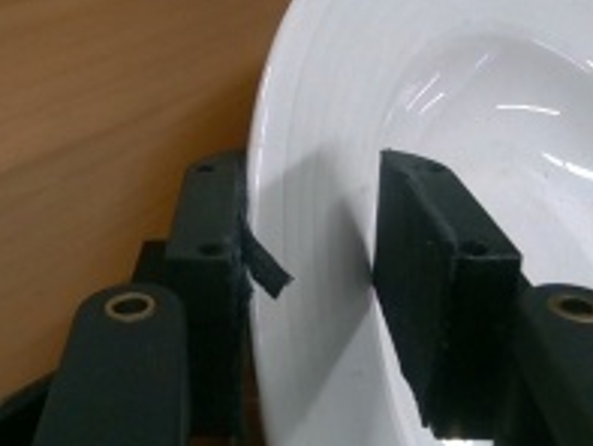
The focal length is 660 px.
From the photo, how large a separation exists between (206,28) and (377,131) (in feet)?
0.158

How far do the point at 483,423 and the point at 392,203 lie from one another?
32 mm

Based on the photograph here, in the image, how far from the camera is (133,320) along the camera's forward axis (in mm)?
69

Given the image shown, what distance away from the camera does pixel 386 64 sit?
140 millimetres

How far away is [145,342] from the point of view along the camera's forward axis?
6.6 centimetres

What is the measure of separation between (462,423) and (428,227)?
0.079 feet

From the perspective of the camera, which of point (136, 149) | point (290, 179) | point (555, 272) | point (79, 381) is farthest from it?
point (555, 272)

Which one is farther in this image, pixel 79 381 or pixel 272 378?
pixel 272 378

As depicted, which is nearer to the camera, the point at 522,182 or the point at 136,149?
the point at 136,149

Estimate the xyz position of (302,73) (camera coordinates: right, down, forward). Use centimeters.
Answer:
(0.1, -2.6, 11.3)

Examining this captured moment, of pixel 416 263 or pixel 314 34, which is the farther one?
pixel 314 34

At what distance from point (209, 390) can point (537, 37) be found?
0.144 metres

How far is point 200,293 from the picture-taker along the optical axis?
7.6 centimetres

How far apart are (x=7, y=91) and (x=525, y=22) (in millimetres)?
134

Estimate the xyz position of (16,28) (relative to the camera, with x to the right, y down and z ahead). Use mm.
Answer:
(-54, -37, 120)

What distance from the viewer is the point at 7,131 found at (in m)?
0.113

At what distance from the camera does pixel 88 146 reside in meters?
0.122

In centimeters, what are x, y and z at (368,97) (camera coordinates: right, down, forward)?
(1.4, -2.5, 13.2)

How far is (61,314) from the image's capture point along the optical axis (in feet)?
0.356

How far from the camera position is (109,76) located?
129 mm

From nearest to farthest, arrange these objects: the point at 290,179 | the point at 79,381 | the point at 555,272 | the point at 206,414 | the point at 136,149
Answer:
the point at 79,381 < the point at 206,414 < the point at 290,179 < the point at 136,149 < the point at 555,272

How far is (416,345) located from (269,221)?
26mm

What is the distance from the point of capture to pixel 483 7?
0.560ft
